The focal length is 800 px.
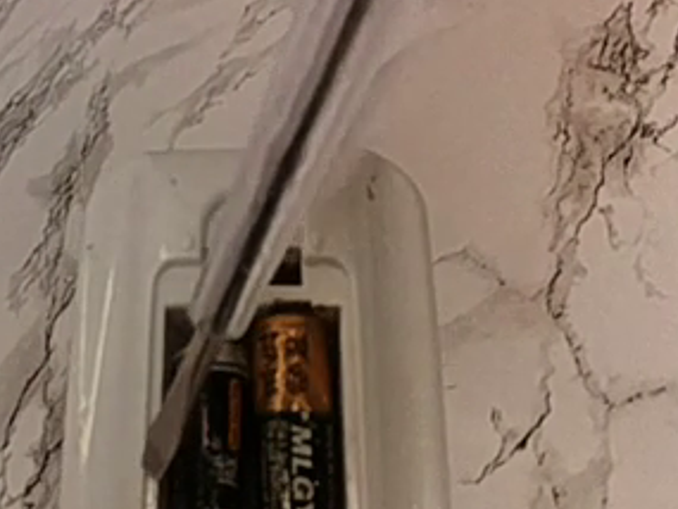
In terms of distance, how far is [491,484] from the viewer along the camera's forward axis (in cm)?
18.1

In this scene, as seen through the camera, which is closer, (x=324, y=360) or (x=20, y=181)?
(x=324, y=360)

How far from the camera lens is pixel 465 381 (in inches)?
7.90

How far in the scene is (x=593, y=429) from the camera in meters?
0.181

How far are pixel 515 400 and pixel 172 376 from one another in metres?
0.118

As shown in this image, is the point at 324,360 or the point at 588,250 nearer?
the point at 324,360

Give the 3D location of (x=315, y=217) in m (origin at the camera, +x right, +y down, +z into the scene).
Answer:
(-0.003, -0.005, 0.105)

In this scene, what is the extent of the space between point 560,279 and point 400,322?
4.77 inches

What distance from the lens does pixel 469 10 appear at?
0.296m

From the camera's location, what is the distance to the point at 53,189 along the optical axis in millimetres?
312

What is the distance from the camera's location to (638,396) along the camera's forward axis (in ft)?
0.599

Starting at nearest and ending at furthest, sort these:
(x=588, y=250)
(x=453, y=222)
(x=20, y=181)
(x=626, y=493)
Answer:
1. (x=626, y=493)
2. (x=588, y=250)
3. (x=453, y=222)
4. (x=20, y=181)

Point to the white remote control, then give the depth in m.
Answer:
(407,431), 0.094 m

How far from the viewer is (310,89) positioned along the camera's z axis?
62 mm

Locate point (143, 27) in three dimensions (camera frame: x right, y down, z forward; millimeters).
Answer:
(-92, -111, 371)

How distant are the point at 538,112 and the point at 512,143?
0.015m

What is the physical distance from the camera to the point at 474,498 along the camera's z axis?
180 mm
